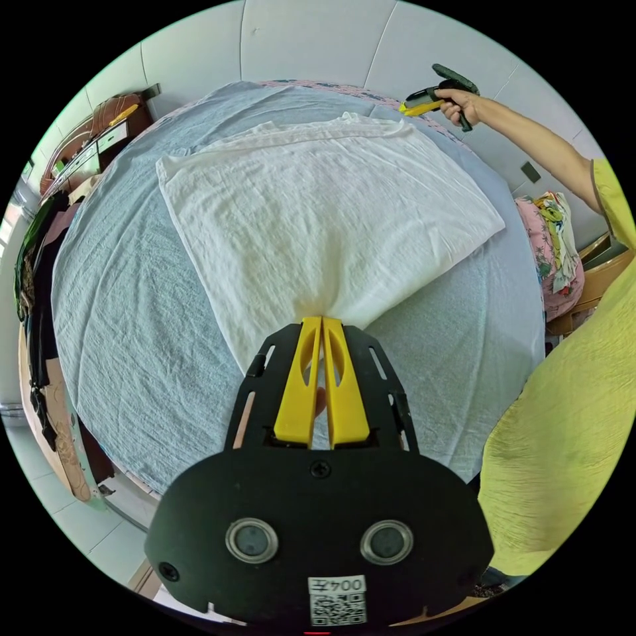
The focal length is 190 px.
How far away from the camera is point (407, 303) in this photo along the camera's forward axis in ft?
0.88

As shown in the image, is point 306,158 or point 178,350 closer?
point 178,350

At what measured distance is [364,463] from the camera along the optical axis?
4.8 centimetres

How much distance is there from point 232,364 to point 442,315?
0.33m

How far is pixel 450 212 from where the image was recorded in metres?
0.31

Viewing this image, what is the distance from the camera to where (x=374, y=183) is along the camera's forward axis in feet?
0.96

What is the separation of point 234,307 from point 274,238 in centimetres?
11.0

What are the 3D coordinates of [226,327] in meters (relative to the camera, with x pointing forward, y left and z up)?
(0.205, 0.113, -0.003)

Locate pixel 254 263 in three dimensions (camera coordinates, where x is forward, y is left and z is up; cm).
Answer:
(22.7, 8.9, 8.0)

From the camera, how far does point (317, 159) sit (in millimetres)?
282

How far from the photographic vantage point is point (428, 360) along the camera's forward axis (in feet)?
0.85

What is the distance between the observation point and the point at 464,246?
0.956ft

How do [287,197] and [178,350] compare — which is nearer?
[178,350]

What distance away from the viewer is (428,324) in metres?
0.27

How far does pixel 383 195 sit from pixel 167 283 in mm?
395

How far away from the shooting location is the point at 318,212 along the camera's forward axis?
259 mm

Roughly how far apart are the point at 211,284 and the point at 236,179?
204 millimetres

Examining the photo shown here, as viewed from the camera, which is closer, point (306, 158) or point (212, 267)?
point (212, 267)

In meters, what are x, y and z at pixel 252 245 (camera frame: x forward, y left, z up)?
(0.231, 0.095, 0.108)

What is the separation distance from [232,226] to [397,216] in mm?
272

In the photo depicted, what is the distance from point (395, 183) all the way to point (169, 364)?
0.51 metres
